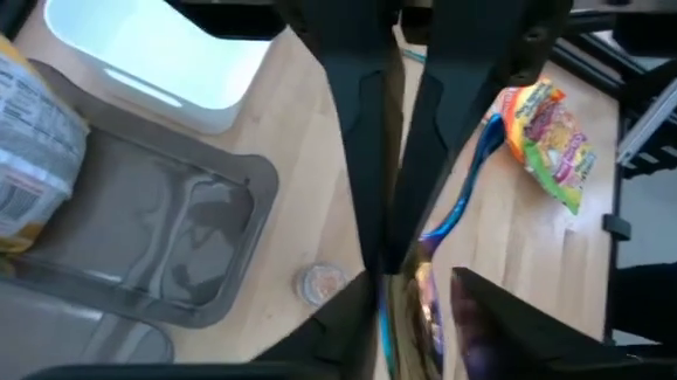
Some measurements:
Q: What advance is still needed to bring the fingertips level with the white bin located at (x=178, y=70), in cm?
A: Around 29.0cm forward.
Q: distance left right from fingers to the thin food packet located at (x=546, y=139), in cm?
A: From here, 20.1cm right.
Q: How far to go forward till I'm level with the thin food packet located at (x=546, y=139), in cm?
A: About 38.2cm.
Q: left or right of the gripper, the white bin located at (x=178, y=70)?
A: The white bin located at (x=178, y=70)? left.
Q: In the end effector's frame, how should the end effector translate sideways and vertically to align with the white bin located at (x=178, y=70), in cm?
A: Go 20.3cm left and 6.2cm up.
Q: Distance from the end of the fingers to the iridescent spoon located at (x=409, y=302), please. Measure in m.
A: roughly 0.010m
